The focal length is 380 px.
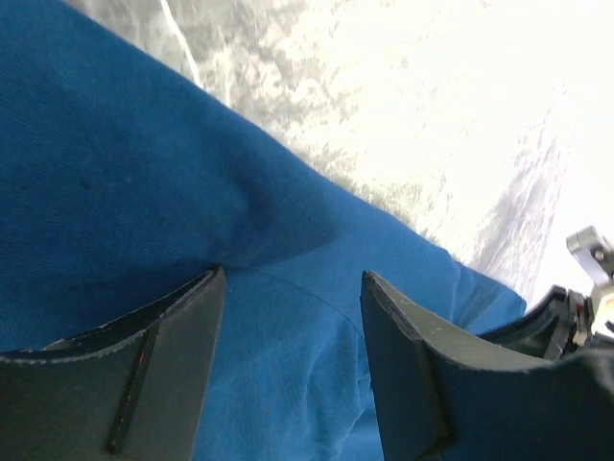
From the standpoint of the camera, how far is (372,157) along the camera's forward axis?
206 millimetres

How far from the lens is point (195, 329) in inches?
4.54

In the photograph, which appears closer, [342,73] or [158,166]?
[158,166]

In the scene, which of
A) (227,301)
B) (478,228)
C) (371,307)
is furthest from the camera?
(478,228)

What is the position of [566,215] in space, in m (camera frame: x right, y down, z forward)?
(0.404, -0.027, 0.576)

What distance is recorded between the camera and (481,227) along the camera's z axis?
35.8 cm

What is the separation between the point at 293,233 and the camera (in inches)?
6.62

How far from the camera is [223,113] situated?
5.09 inches

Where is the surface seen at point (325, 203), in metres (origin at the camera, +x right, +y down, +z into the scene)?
(0.009, -0.014, 0.175)

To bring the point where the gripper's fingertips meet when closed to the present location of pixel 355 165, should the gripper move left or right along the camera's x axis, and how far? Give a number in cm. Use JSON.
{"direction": "right", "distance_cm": 3.2}

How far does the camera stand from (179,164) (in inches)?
4.84

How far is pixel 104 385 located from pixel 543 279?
2.398 ft

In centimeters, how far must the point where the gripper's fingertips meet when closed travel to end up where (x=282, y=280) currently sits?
2.9

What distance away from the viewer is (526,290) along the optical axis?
593mm

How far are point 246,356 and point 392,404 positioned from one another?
0.09m

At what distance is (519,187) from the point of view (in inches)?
15.93

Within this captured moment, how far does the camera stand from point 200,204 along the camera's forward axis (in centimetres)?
13.2

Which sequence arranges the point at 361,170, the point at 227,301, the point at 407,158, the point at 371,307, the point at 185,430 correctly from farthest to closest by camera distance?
the point at 407,158, the point at 361,170, the point at 227,301, the point at 371,307, the point at 185,430

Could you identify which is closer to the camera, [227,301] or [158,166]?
[158,166]

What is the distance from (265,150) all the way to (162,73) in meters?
0.05

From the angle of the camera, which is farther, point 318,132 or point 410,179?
point 410,179

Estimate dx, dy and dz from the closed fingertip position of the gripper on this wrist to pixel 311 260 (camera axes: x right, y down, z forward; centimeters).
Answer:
(0.9, -0.4, 3.6)

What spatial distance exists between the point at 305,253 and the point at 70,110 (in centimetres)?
11.1

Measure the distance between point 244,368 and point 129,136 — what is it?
11.6 cm

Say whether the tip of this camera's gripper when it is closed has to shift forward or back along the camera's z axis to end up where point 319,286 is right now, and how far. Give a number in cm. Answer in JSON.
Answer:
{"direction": "forward", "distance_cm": 4.6}

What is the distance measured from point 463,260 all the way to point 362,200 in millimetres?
198

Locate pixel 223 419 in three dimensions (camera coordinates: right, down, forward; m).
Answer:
(-0.039, 0.088, 0.177)
